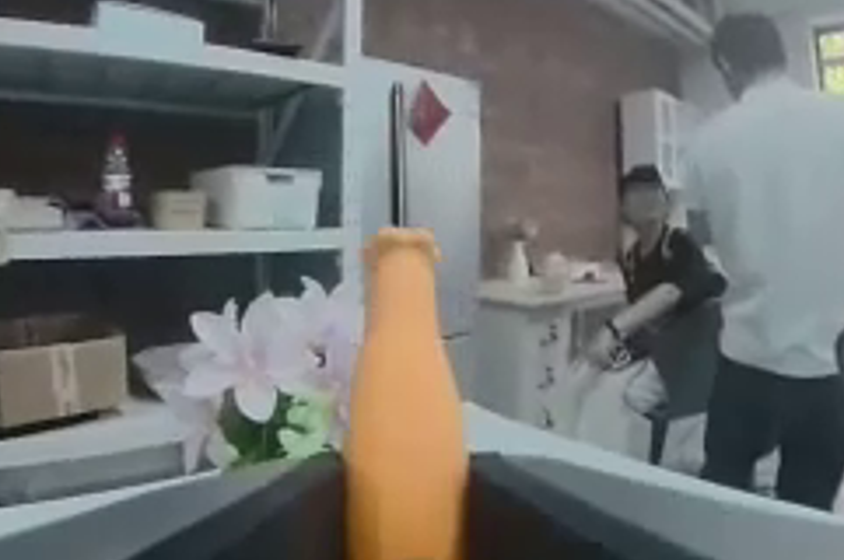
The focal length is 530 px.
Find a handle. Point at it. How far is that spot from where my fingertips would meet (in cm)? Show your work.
Where the fingertips would meet: pixel (420, 448), depth ≈ 11.0 cm
Handle: pixel (400, 446), depth ≈ 9.8 cm
Ahead = object depth - fingertip depth = 9.8 - 11.0 = -1.2 cm
Right of the fingertips ≈ -0.5 cm
Down from the fingertips ≈ -0.6 cm
Distance = √(ahead² + right² + down²) = √((-1.2)² + (-0.5)² + (-0.6)²) = 1.4 cm
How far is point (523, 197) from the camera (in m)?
2.81
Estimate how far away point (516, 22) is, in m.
2.82
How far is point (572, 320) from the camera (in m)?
2.14
